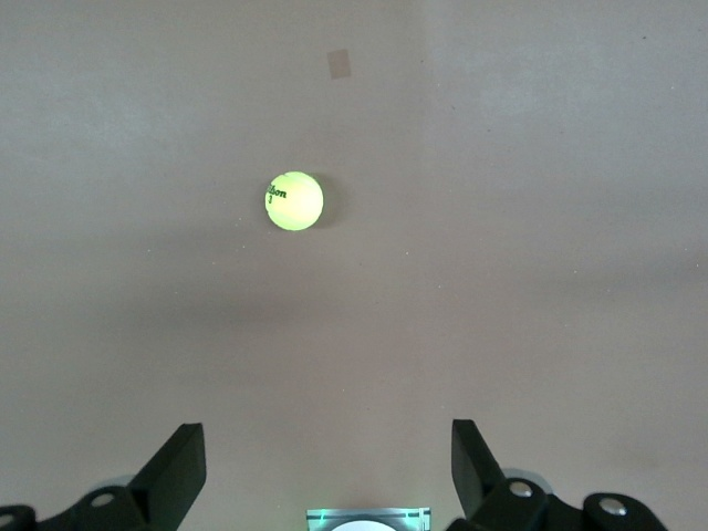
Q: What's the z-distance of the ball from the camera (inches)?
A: 19in
